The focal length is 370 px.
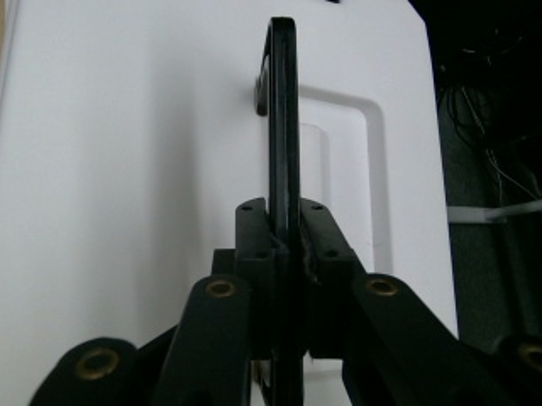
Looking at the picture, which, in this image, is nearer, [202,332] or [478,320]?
[202,332]

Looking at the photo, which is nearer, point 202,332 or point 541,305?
point 202,332

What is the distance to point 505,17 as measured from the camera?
124.4cm

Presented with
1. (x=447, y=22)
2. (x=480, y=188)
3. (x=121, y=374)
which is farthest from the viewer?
(x=480, y=188)

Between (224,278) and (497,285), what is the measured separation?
1719 mm

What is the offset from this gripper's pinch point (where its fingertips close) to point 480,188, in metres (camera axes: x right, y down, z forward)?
(0.865, -0.066, 1.467)

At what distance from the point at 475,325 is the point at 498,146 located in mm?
765

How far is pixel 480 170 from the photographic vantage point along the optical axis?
1610mm

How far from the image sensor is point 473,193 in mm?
1551

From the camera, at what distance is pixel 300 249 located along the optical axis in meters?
0.091

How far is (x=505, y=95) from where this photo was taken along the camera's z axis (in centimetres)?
174.6

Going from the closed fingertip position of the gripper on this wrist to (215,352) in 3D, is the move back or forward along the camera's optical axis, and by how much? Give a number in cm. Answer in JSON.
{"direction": "back", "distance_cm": 5.9}

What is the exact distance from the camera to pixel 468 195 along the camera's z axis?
153.3 centimetres

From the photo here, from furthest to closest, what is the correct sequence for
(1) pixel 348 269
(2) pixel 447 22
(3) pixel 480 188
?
(3) pixel 480 188, (2) pixel 447 22, (1) pixel 348 269

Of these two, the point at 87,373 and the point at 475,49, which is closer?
the point at 87,373

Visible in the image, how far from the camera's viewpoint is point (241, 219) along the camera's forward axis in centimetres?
9.8

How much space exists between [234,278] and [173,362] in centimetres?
2.3

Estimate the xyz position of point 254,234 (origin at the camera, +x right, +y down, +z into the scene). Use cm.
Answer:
(-0.4, 0.8, 8.8)

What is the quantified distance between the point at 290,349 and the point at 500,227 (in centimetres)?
178.0

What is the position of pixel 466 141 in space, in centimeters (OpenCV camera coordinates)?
(82.4, -26.1, 160.3)

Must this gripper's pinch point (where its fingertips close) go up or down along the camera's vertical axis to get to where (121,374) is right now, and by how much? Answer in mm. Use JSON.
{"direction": "down", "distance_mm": 18}

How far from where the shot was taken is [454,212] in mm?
1436

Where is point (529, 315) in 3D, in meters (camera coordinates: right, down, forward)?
(1.054, 0.462, 1.565)

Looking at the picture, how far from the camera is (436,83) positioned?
1.541m

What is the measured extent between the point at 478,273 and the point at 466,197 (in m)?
0.302

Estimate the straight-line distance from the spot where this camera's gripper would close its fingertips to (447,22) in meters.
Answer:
1.572
